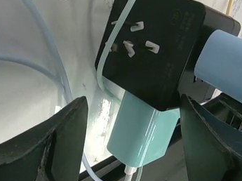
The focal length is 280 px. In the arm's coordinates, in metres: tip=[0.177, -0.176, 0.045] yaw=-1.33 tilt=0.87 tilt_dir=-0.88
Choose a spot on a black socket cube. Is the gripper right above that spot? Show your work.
Black socket cube: at (152, 48)
Spot straight below the gripper: (85, 74)
Error right in the picture ~ 0.017 m
Error up in the picture ~ 0.025 m
Picture right, in the arm's axes = (cos(yaw), sin(yaw)) = (cos(-1.33), sin(-1.33)) = (0.238, -0.971)
Picture up, in the arm's axes = (-sin(yaw), cos(yaw)) = (0.971, 0.238)
Move = error right * picture right + error up * picture up = 0.017 * (0.238, -0.971) + 0.025 * (0.971, 0.238) = (0.028, -0.011) m
Goal = tip + move = (0.177, -0.176) + (0.028, -0.011) = (0.205, -0.187) m
Distance to move = sqrt(0.028**2 + (-0.011)**2) = 0.030 m
Lined up (within 0.02 m)? 0.030 >= 0.02, so no
